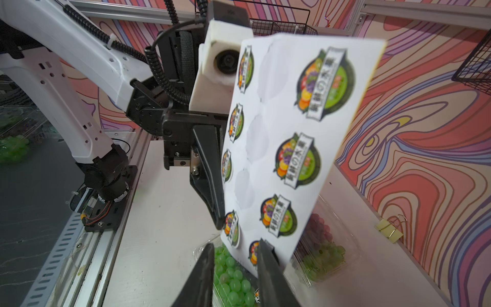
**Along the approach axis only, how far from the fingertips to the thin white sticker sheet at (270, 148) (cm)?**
1.0 cm

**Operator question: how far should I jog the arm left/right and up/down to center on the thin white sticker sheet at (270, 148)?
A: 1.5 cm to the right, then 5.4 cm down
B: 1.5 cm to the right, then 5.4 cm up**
B: 1.5 cm to the right, then 5.4 cm up

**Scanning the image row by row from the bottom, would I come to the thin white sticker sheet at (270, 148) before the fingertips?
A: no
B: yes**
A: no

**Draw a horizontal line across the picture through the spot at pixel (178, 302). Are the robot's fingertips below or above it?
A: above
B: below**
A: above

